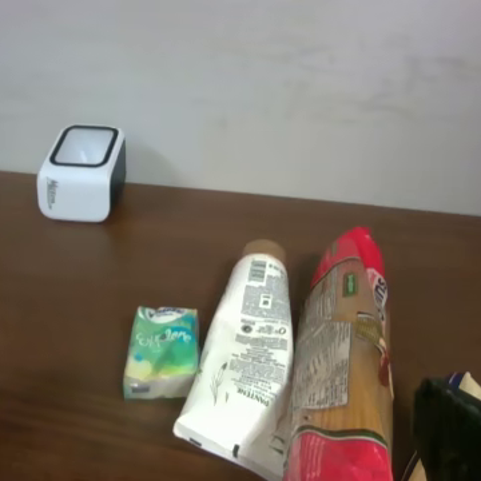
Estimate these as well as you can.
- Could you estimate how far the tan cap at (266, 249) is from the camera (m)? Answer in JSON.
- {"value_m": 0.391}
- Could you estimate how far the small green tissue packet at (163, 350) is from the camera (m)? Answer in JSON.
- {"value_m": 0.304}
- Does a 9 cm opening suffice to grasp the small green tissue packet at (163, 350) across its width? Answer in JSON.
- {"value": true}
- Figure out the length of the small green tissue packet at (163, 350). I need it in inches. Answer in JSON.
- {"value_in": 2.8}
